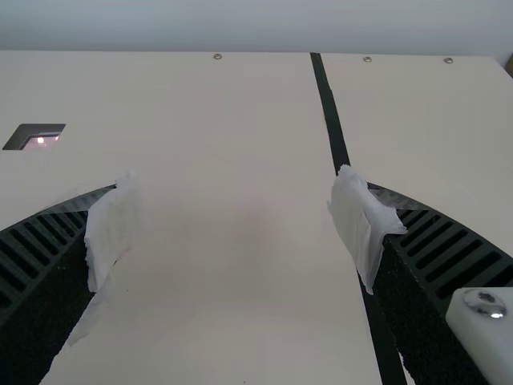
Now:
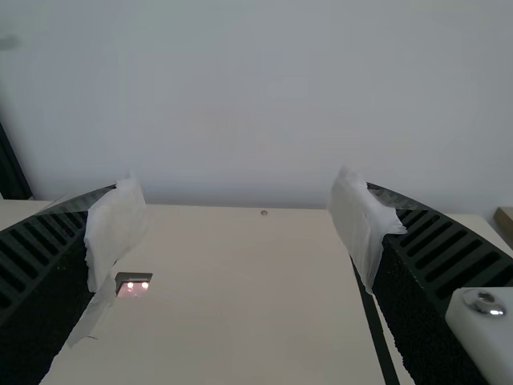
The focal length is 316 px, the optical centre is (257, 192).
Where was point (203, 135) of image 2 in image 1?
out of view
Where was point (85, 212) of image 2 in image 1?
on the gripper
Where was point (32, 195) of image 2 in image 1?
out of view
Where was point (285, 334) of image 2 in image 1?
[228, 180]
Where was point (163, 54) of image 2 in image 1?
out of view
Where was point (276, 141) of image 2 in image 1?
out of view
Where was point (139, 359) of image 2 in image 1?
hidden
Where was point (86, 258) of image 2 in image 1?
on the gripper
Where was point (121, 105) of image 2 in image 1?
out of view
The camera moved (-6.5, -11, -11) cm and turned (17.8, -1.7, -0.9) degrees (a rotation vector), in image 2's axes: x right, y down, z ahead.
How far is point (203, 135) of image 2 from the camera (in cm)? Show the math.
Same point in image 1: out of view, so can't triangulate
Estimated depth ≈ 66.8 cm
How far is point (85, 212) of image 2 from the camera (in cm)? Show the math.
Same point in image 1: it moves with the camera, so can't triangulate
Estimated depth ≈ 9.3 cm
